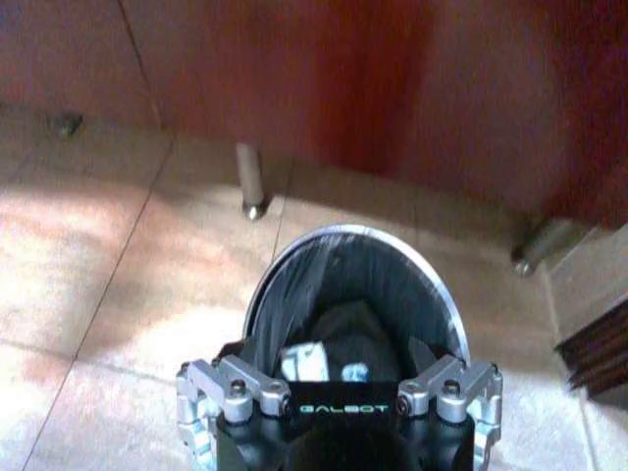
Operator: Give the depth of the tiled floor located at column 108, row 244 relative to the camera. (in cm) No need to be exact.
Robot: 68 cm
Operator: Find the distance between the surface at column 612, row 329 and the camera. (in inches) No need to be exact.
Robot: 21 in
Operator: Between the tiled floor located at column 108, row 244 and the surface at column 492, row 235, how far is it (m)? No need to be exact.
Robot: 0.86 m
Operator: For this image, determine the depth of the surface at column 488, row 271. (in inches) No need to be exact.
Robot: 28 in
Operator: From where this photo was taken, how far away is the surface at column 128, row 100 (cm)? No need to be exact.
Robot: 53 cm
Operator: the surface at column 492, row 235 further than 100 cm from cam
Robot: no
